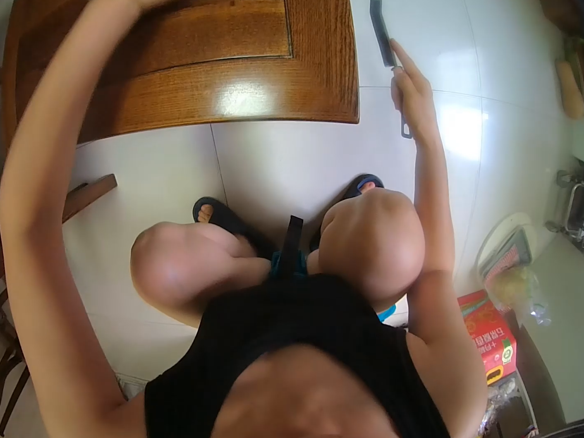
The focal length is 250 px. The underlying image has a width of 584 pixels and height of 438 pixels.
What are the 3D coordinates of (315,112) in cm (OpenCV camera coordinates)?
(2.0, -8.4, 18.9)

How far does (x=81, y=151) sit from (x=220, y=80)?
832 millimetres

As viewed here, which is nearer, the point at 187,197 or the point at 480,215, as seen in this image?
the point at 187,197

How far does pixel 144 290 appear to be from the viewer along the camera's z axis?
278mm

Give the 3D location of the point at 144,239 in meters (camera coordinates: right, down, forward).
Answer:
(-0.202, 0.027, 0.308)

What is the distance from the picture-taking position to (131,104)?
0.584 ft

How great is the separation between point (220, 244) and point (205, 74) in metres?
0.280

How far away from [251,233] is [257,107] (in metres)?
0.549

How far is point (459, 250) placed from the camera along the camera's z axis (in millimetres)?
802

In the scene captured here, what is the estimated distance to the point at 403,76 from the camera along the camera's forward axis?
275mm

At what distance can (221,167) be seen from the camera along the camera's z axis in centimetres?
65.1

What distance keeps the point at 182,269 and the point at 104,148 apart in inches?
25.96

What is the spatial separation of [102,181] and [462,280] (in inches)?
53.93

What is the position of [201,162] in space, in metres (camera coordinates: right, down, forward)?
(-0.243, -0.156, 0.648)

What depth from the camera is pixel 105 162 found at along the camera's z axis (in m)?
0.652

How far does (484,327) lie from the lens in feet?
2.470

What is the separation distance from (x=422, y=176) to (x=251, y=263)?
1.061ft

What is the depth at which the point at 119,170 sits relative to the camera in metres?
0.659

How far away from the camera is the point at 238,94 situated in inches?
7.10
